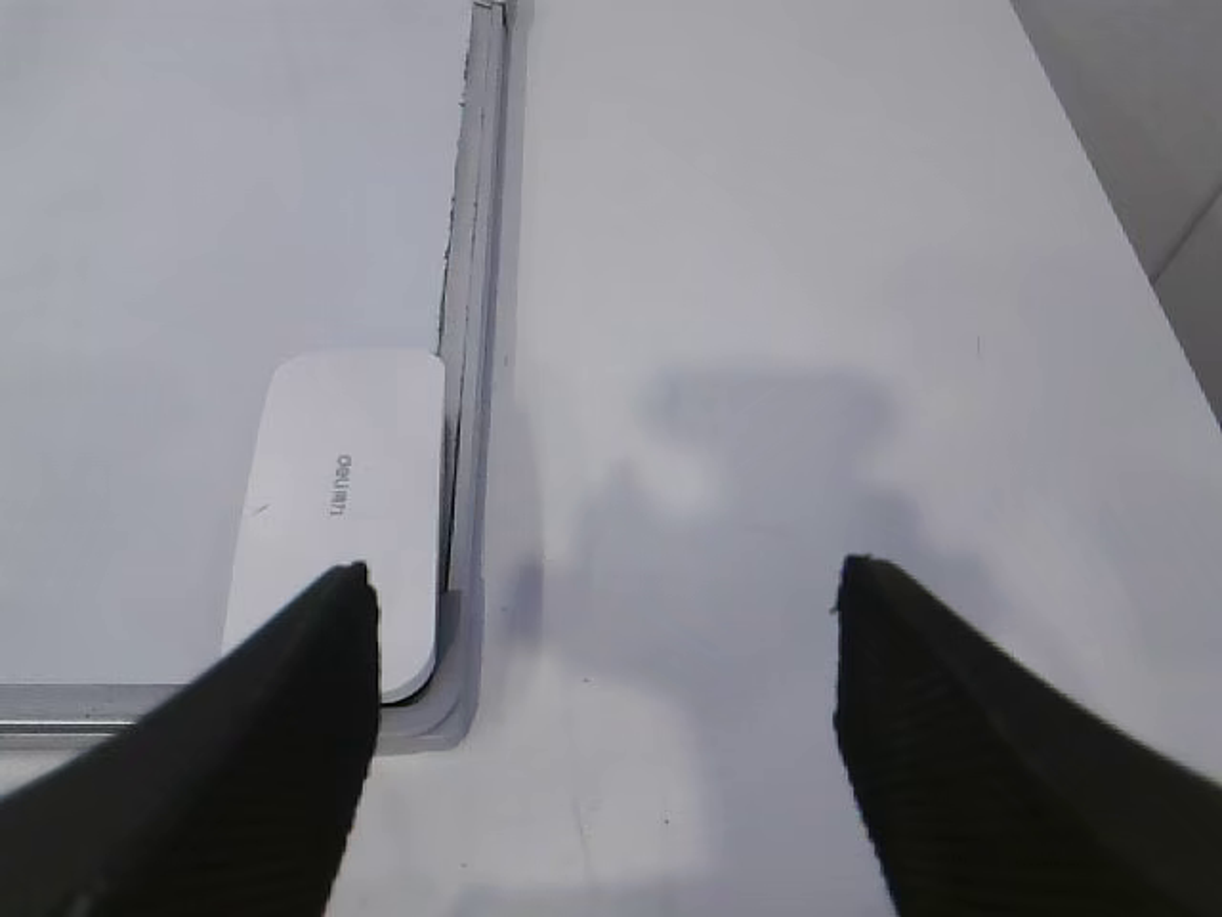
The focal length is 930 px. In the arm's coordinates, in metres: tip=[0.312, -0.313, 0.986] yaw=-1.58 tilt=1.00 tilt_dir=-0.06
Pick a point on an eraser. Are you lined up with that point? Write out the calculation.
Eraser: pixel (346, 518)
Going straight down, the gripper lands at: (550, 858)
Error right in the image ≈ -0.068 m
Error up in the image ≈ 0.093 m
Image right, in the arm's axes = (cos(yaw), sin(yaw)) = (cos(-1.58), sin(-1.58)) = (-0.009, -1.000)
Image up, in the arm's axes = (-sin(yaw), cos(yaw)) = (1.000, -0.009)
Move = error right × image right + error up × image up = -0.068 × (-0.009, -1.000) + 0.093 × (1.000, -0.009) = (0.094, 0.067) m
Target = tip + move = (0.312, -0.313) + (0.094, 0.067) = (0.406, -0.246) m
Distance to move = √(0.094² + 0.067²) = 0.115 m
Lined up (within 0.02 m)? 0.115 ≥ 0.02, so no
